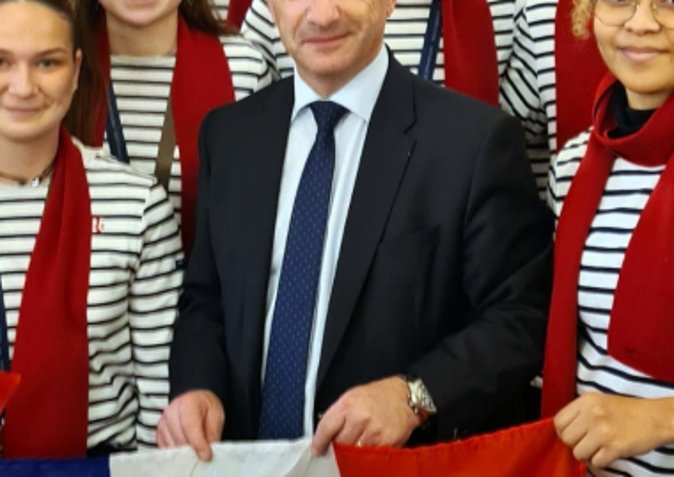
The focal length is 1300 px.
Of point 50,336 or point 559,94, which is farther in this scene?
point 559,94

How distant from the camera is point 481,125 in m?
1.86

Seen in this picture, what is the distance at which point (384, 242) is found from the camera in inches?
72.5

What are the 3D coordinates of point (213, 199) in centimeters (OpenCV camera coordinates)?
(-19, -6, 195)

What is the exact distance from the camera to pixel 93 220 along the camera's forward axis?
77.4 inches

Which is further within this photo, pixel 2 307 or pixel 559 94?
pixel 559 94

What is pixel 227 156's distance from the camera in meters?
1.96

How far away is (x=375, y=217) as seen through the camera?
6.06 ft

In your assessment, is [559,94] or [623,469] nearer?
[623,469]

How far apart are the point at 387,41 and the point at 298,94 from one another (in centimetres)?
48

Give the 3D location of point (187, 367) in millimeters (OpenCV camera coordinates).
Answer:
(-218, 188, 1880)

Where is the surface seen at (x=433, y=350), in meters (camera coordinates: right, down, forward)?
(0.13, 0.15, 1.82)

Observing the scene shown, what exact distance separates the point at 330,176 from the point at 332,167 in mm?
14

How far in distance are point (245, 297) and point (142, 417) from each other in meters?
0.30

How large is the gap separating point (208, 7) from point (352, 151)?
24.7 inches

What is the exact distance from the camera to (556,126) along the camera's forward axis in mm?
2374

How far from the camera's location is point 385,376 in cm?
184

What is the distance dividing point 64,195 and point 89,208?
42 millimetres

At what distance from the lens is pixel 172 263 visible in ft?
6.68

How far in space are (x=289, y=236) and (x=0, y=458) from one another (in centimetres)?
54

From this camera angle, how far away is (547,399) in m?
1.82
